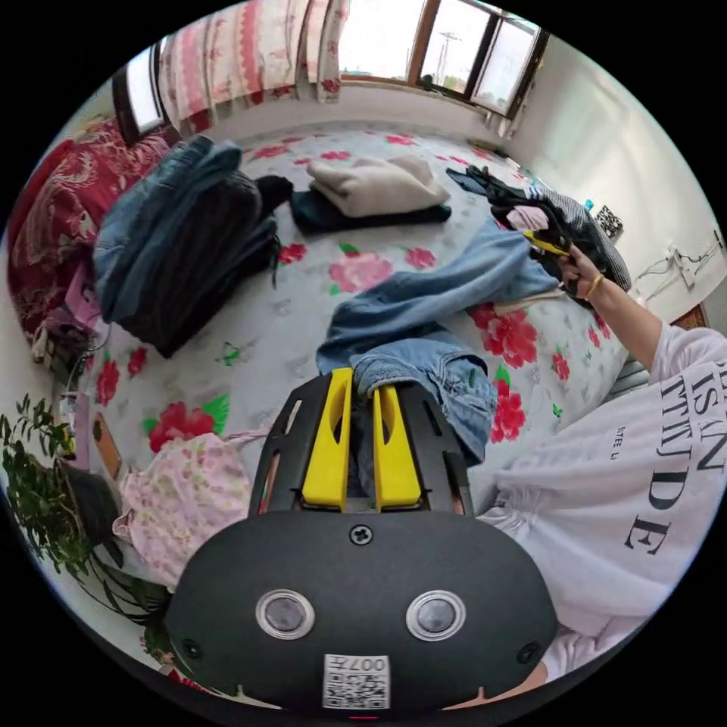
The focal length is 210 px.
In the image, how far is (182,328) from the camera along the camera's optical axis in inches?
13.12

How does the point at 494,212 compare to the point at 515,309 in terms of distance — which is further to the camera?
the point at 494,212

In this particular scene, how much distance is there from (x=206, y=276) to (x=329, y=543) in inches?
16.52

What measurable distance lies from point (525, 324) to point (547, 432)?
269 millimetres

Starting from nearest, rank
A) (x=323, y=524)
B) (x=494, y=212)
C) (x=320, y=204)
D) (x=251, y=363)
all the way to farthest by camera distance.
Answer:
(x=323, y=524), (x=251, y=363), (x=320, y=204), (x=494, y=212)

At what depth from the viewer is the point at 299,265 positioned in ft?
1.411

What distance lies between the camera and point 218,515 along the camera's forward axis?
0.222 m

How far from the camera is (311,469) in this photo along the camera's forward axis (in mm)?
68

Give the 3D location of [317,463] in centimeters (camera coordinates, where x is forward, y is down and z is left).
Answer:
(7.0, 3.3, 1.7)

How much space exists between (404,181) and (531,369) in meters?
0.548

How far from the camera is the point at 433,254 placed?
1.577 feet

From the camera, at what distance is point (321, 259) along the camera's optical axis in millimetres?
440

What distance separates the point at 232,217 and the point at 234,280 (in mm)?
165

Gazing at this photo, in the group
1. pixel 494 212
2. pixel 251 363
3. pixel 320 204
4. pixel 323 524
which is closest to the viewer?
pixel 323 524

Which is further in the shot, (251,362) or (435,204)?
(435,204)

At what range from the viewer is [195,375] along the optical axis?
0.337 metres

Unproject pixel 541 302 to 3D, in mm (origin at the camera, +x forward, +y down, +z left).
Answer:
(483, -196, -511)

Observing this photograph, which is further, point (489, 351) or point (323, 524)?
point (489, 351)

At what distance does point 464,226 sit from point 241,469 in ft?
2.715

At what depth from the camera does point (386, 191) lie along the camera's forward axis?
1.314ft

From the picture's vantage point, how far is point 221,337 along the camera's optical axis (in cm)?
36.5

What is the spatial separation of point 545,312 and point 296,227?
72.9 cm

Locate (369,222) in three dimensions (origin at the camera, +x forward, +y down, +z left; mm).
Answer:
(475, -379, -6)
